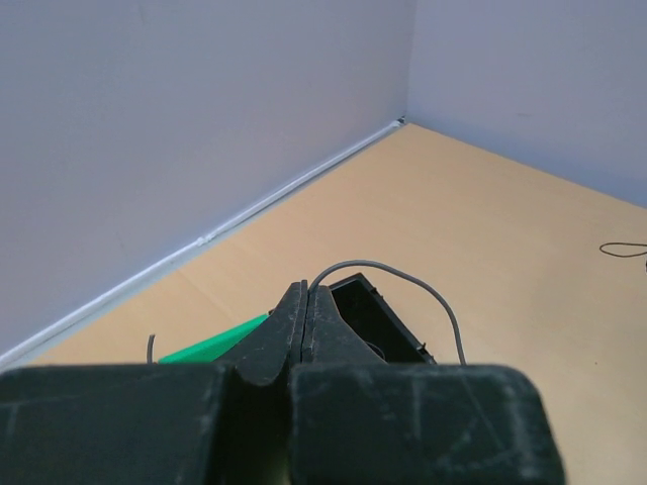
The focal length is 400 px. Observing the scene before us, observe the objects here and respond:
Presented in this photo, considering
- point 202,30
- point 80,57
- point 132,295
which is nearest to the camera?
point 80,57

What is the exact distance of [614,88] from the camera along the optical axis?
616 millimetres

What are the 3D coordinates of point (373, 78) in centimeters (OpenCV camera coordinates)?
(9.3, -33.5, 77.6)

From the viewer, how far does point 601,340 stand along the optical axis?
476mm

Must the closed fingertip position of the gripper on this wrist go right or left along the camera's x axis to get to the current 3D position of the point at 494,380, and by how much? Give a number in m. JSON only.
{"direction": "right", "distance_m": 0.020}

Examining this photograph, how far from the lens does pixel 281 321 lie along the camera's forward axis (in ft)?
0.338

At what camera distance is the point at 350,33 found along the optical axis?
2.204 ft

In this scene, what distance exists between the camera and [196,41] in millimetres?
490

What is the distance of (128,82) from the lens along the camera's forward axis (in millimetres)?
455

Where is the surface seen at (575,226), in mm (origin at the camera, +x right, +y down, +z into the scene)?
(395, -34, 622)

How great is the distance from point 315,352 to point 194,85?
522mm

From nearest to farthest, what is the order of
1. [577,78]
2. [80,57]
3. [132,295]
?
1. [80,57]
2. [132,295]
3. [577,78]

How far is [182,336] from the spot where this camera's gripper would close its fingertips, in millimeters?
412

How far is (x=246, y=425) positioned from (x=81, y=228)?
21.42 inches

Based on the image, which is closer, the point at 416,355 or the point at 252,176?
the point at 416,355

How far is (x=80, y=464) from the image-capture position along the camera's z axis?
2.9cm

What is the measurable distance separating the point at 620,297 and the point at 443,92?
51.7cm

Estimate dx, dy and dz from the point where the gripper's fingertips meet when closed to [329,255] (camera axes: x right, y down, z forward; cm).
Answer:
(1.0, -0.6, 45.2)

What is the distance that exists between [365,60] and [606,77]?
0.394m

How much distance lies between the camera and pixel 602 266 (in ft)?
1.837

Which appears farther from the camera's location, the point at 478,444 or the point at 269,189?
the point at 269,189

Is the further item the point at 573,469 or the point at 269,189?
the point at 269,189

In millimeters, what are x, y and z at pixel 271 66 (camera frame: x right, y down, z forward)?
(-82, -272, 589)

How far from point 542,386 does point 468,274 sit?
174 mm

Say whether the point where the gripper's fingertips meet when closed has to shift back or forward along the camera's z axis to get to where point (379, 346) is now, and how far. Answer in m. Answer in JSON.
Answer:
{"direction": "forward", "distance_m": 0.325}

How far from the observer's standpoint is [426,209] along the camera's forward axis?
2.187 ft

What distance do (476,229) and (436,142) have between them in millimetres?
271
